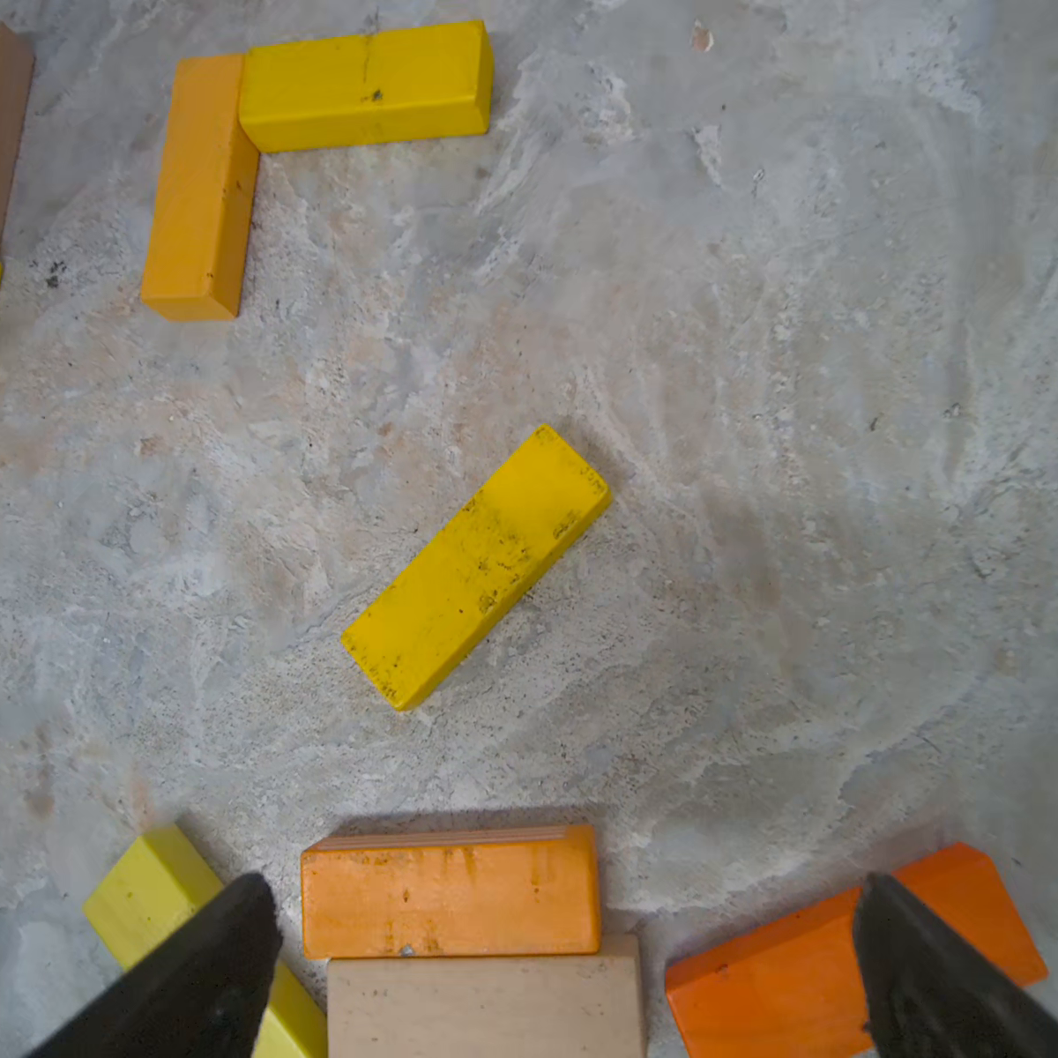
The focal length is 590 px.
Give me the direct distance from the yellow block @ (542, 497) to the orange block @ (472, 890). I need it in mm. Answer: Approximately 109 mm.
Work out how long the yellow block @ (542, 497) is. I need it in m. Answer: Approximately 0.091 m.
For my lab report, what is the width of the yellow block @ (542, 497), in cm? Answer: Approximately 3.1 cm.
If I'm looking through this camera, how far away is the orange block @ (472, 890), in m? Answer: Approximately 0.172 m.
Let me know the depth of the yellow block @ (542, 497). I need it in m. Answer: Approximately 0.181 m.
